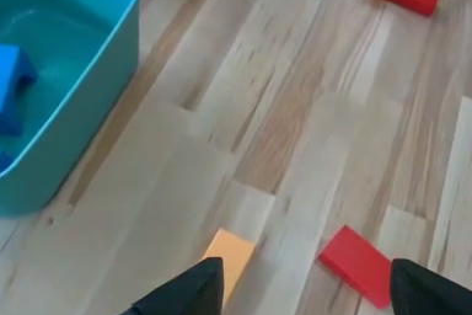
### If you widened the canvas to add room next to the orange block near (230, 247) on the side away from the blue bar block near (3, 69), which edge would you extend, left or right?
Right.

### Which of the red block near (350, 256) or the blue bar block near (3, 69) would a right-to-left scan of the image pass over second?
The blue bar block.

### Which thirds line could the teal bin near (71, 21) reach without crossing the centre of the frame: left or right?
Left.

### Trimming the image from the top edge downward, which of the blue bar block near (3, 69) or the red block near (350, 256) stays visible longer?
The red block.

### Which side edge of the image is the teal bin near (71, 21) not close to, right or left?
Right.

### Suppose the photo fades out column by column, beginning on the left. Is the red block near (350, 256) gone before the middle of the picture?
No.

